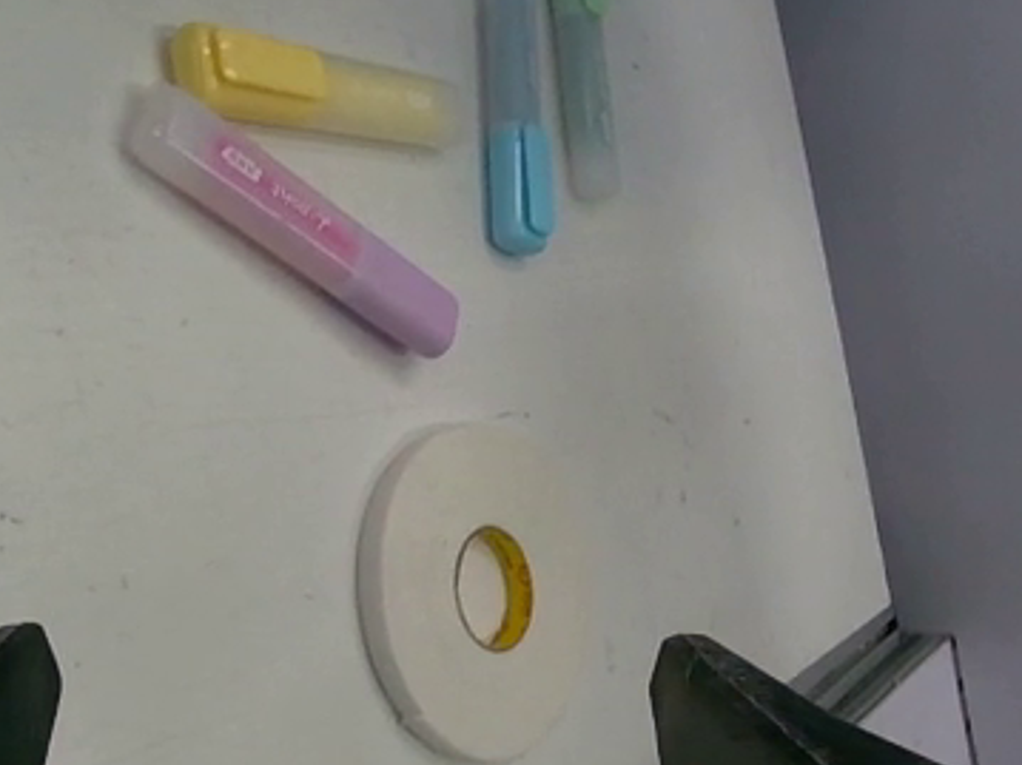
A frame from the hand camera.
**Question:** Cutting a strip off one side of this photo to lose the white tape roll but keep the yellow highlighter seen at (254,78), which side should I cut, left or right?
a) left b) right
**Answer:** b

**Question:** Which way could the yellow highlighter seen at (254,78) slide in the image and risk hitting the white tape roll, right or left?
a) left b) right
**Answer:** b

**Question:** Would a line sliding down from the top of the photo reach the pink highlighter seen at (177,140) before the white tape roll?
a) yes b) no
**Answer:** a

